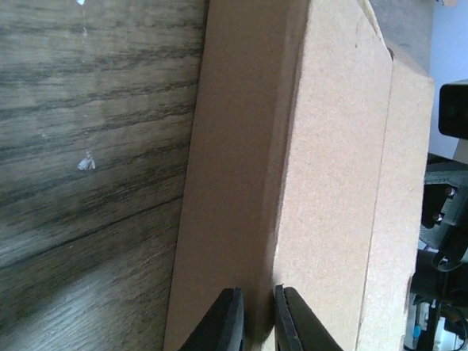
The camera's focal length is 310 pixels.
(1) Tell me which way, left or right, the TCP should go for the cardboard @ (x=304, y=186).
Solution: Right.
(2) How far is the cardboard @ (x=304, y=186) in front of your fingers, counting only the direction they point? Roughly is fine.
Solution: Approx. 0.02 m.
